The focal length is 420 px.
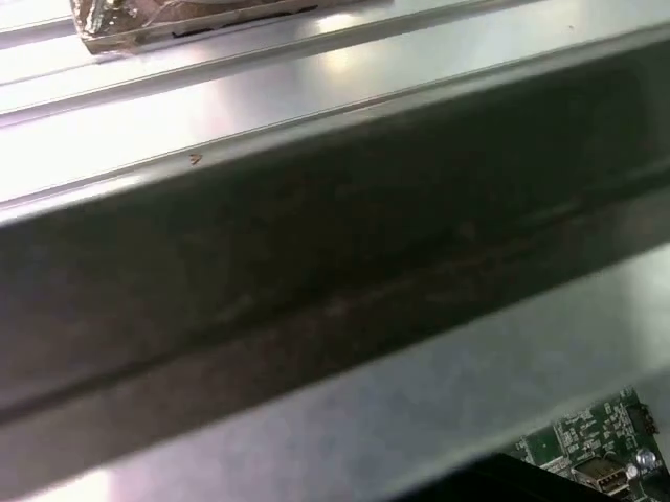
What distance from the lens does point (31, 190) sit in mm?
185

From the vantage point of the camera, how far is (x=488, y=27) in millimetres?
225

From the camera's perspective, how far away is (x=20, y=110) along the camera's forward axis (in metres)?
0.190

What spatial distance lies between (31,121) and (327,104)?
13.9cm

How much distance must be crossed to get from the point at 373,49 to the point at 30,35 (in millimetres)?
166

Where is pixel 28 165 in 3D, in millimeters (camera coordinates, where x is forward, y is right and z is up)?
(187, -139, 41)

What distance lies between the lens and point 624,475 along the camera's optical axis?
0.539 ft

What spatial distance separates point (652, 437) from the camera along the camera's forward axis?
7.15 inches

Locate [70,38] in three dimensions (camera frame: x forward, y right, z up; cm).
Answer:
(19.7, -12.6, 10.5)

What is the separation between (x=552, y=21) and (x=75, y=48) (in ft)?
0.817

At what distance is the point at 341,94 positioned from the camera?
0.694 ft

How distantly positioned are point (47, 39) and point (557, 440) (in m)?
0.296

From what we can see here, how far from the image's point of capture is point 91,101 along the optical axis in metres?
0.195

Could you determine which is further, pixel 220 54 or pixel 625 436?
pixel 220 54

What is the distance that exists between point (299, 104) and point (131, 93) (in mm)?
81

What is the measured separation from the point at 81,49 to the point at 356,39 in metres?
0.136

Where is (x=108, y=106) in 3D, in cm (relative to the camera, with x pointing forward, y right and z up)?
(19.6, -10.7, 7.1)

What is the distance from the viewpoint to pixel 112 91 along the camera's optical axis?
0.197 metres

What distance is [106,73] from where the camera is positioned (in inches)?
7.77

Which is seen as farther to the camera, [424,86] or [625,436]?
[424,86]
